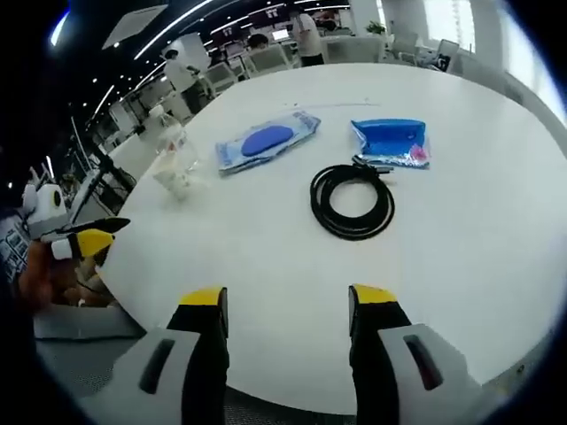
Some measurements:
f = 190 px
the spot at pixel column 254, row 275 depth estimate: 0.209 m
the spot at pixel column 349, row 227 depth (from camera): 0.206 m
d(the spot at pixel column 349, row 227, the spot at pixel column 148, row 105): 5.835 m
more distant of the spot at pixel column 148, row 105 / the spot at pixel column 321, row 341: the spot at pixel column 148, row 105
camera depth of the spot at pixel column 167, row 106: 3.328 m
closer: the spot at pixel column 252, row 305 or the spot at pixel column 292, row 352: the spot at pixel column 292, row 352
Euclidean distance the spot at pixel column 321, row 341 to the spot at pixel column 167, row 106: 5.022 m
